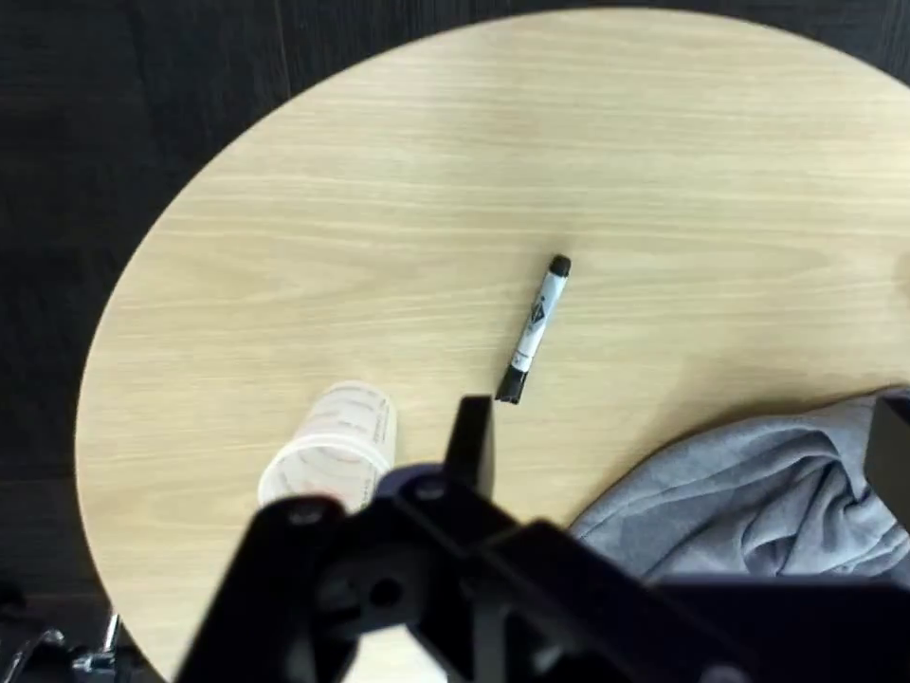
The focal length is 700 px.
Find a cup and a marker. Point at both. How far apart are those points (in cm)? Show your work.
Cup: pixel (334, 461), depth: about 50.8 cm
Marker: pixel (561, 264), depth: about 52.7 cm
Offset in the image plane: about 22.2 cm
Depth offset = 52.7 - 50.8 = 1.9 cm
Distance = sqrt(offset in the image plane^2 + depth offset^2) = sqrt(22.2^2 + 1.9^2) = 22.3 cm
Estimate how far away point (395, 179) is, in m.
0.503
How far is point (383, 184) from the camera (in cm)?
50.4
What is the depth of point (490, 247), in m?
0.530
